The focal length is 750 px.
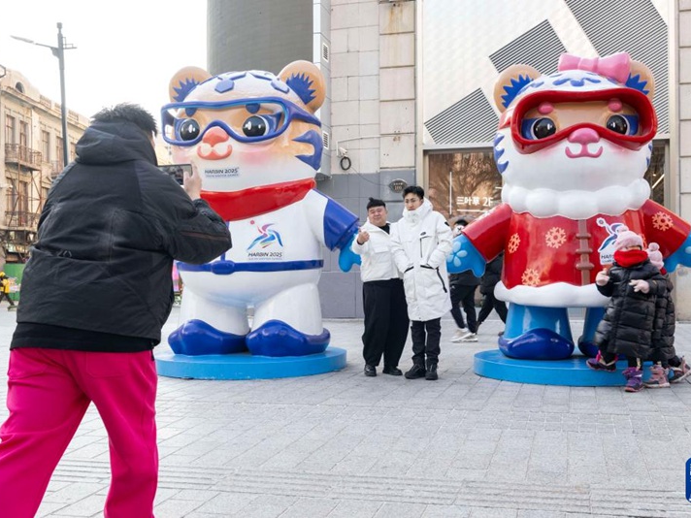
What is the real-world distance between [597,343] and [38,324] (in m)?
4.48

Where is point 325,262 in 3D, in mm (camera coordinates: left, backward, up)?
(334, -12632, -57)

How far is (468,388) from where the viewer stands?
5906mm

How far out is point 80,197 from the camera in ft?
7.98

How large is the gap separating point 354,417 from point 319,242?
8.20ft

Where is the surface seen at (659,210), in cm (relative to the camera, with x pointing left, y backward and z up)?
(-273, -649, 42)

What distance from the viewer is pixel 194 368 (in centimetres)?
648

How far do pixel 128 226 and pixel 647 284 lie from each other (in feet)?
13.8

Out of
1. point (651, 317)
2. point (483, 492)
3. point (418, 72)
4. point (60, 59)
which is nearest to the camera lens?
point (483, 492)

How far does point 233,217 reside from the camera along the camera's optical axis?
6.61 metres

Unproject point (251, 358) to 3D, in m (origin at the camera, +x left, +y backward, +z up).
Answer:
(0.82, -6.58, -0.87)

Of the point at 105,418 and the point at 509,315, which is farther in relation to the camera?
the point at 509,315

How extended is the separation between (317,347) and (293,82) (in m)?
2.45

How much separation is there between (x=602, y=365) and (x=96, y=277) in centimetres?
450

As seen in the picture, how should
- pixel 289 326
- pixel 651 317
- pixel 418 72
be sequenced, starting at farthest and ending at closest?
1. pixel 418 72
2. pixel 289 326
3. pixel 651 317

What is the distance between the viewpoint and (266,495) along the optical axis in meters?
3.28

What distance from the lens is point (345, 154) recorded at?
481 inches

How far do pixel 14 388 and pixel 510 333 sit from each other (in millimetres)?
4852

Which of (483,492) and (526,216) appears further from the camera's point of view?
(526,216)

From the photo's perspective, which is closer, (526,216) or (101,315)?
(101,315)

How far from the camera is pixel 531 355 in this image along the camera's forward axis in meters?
6.30

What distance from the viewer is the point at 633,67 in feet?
21.4

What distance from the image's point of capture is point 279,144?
21.6ft
